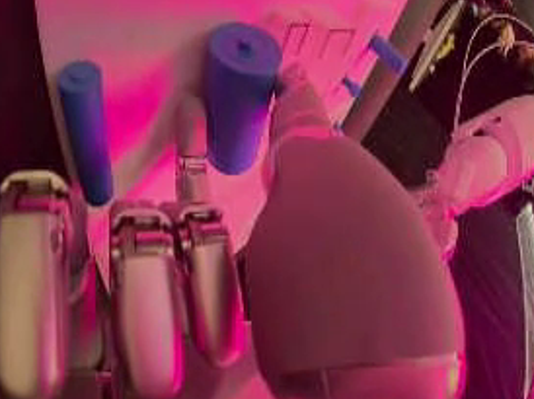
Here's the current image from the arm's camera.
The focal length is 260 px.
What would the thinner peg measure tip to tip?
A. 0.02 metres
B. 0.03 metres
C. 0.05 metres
C
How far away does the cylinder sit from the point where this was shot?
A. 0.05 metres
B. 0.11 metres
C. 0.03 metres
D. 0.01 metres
B
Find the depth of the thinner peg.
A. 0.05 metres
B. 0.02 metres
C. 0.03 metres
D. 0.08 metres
D
